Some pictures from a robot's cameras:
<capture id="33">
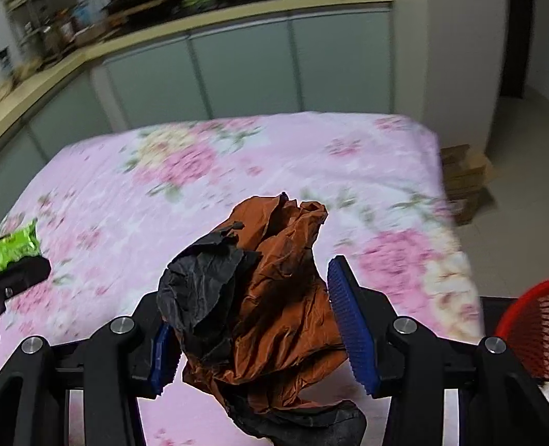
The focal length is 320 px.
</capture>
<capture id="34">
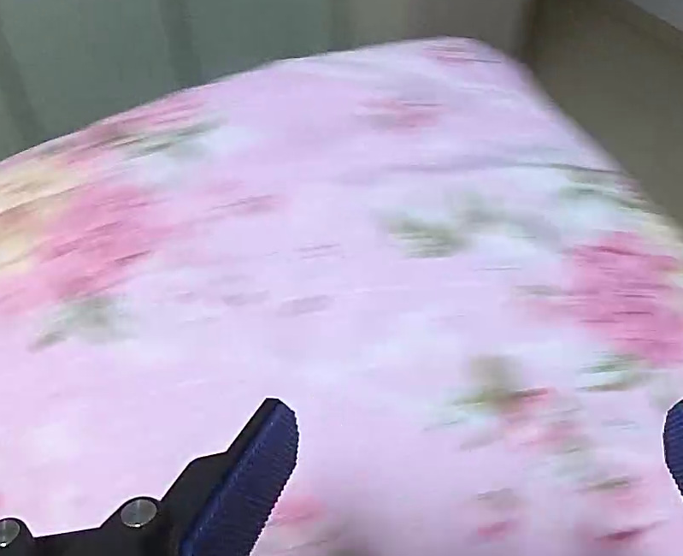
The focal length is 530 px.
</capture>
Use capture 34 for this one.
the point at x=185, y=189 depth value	30.4 centimeters
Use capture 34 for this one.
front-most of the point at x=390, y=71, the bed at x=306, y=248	the bed at x=306, y=248
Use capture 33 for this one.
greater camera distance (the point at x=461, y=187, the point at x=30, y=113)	the point at x=461, y=187
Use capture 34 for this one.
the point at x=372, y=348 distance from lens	24.0 centimeters
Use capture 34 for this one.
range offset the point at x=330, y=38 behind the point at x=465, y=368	95.8 centimeters
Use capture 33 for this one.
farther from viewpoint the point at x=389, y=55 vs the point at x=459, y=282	the point at x=389, y=55
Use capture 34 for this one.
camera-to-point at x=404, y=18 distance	94.1 centimeters
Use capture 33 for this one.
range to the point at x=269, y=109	119.9 centimeters
